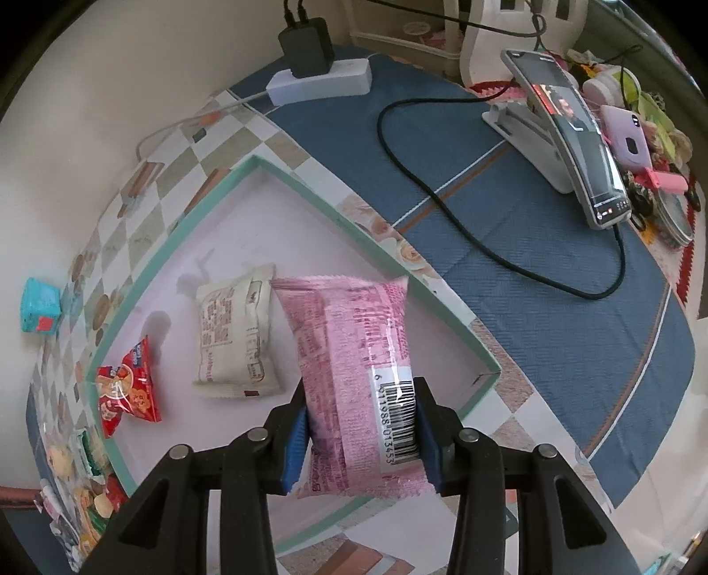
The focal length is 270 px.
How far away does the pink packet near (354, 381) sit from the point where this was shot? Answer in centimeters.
9.3 centimeters.
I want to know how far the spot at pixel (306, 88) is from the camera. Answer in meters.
0.219 meters.
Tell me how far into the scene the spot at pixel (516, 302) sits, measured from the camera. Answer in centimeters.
15.3 centimeters.
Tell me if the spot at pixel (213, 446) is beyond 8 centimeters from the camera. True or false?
True.
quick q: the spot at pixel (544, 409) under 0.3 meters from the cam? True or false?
True.
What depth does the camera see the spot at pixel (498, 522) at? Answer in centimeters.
4.1 centimeters.
